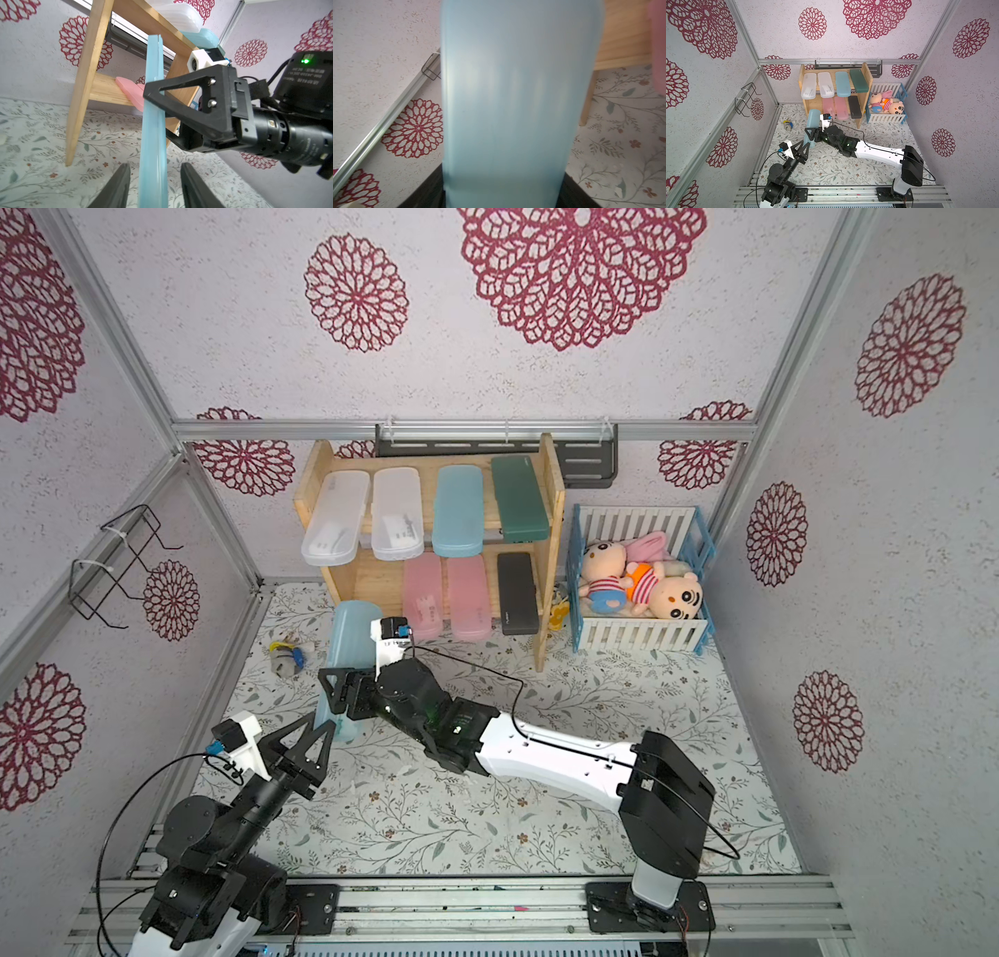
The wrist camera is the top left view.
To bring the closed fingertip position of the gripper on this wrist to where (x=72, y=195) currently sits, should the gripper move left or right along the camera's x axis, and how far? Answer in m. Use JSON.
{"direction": "left", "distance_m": 0.196}

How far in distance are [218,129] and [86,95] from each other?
269 mm

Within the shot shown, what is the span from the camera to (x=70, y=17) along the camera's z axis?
0.452m

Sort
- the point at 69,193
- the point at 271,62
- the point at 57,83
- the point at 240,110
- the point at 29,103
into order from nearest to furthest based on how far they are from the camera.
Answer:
the point at 240,110, the point at 69,193, the point at 29,103, the point at 57,83, the point at 271,62

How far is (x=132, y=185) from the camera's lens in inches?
13.48

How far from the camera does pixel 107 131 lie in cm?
48.5

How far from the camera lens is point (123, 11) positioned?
0.323 m

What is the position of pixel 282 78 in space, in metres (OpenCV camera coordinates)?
(0.160, -0.030, 0.150)

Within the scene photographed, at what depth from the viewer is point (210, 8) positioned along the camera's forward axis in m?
0.711

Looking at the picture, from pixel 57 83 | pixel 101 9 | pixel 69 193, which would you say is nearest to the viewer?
pixel 101 9

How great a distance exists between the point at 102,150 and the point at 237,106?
0.422 metres

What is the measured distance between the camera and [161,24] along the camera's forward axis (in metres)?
0.288

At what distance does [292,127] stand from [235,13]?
995 mm

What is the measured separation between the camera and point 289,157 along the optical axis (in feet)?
0.406

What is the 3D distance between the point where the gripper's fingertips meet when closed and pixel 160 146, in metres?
0.018

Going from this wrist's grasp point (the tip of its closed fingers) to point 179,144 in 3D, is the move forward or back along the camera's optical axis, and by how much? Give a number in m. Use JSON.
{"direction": "forward", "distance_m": 0.074}

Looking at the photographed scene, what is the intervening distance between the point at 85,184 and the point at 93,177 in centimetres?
2.6

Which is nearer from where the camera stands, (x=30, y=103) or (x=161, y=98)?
(x=161, y=98)

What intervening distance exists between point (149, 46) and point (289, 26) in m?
0.909

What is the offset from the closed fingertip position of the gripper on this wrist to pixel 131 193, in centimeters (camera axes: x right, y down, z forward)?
(-7.3, 18.5, 22.8)

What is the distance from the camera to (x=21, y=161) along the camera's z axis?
27.6 centimetres

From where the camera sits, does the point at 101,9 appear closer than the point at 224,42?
Yes

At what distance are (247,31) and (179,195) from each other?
38.68 inches

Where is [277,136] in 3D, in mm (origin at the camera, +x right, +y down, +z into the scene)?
(122, 31, 119)

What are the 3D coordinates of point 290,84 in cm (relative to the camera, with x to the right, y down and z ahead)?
(15.6, -2.1, 13.7)

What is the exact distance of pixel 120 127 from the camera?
21.40 inches

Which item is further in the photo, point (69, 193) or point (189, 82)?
point (69, 193)
